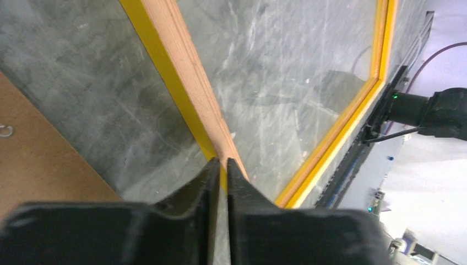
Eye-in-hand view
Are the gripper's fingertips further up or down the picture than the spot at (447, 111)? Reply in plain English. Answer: The gripper's fingertips are further down in the picture.
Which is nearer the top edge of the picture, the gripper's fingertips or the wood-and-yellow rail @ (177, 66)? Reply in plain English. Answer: The wood-and-yellow rail @ (177, 66) is closer to the top edge than the gripper's fingertips.
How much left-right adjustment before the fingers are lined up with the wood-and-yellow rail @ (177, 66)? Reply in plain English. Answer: From here, 2.2 cm left.
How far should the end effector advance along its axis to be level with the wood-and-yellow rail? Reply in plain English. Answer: 1.9 cm from the fingertips.
